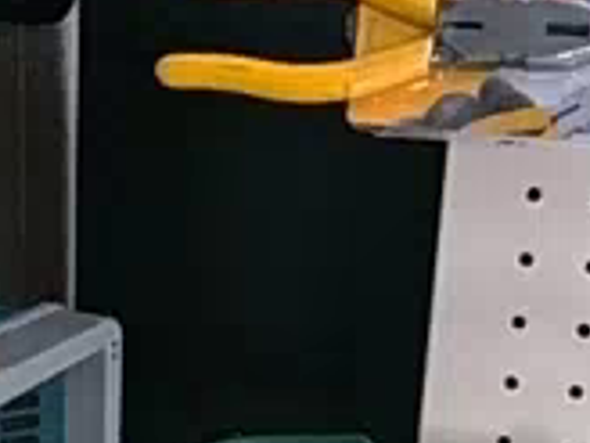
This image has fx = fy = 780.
Find the depth of the spot at pixel (30,271). Use centimeters. -> Approximately 52.3 cm.
What's the 3D distance the spot at pixel (465,261) to the spot at pixel (573,430)? Use centimeters. -> The distance is about 9.3 cm.
how far away is the spot at pixel (30,271) from the spot at pixel (393,343)
Use centimeters. -> The distance is about 24.0 cm.
